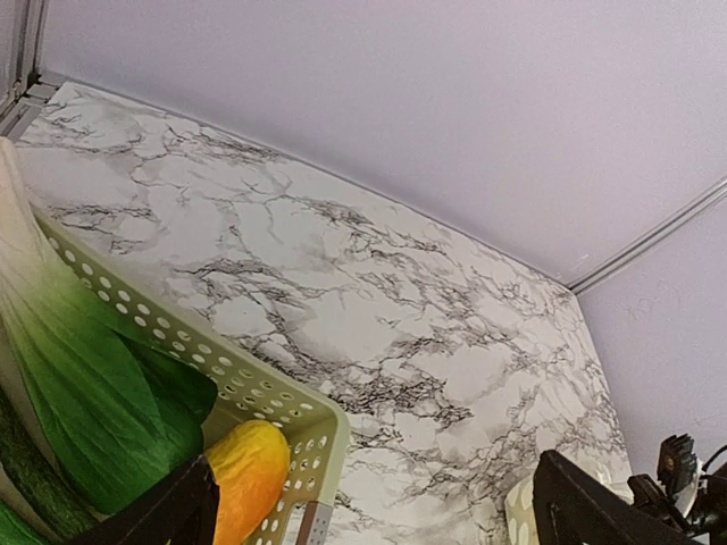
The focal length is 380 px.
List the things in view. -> Basket, toy-like vegetables, orange-yellow item, marbled surface, pale walls, black gripper fingers, partly visible container
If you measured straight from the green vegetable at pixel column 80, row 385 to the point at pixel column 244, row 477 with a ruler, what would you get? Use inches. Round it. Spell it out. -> Four inches
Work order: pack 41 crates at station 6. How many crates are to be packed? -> The work order calls for 41 crates.
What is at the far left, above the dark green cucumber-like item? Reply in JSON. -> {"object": "leafy green vegetable with a white stalk"}
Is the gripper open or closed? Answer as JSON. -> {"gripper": "open"}
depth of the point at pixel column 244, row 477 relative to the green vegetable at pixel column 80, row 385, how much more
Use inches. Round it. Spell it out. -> Two inches
